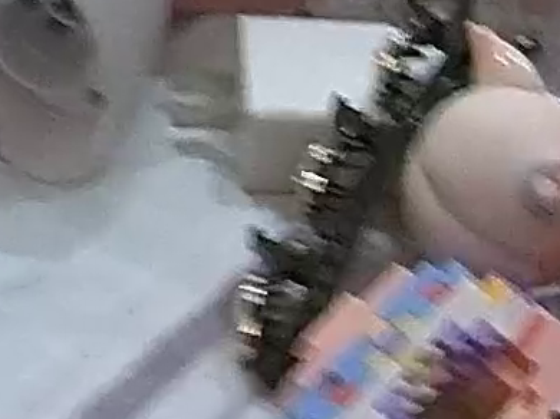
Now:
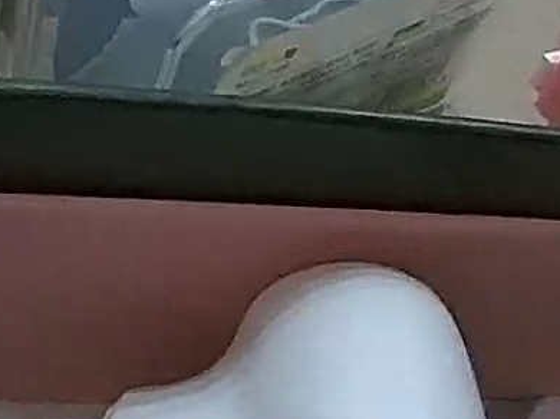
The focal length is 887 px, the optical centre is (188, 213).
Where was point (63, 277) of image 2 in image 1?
out of view
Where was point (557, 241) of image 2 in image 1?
out of view
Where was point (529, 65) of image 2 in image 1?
out of view
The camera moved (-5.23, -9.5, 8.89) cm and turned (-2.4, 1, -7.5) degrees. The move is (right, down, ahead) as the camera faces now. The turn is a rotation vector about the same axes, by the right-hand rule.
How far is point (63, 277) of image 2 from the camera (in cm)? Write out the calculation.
In image 1: out of view, so can't triangulate
Depth ≈ 10.2 cm
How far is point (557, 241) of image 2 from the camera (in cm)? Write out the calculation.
In image 1: out of view, so can't triangulate
Depth ≈ 10.3 cm
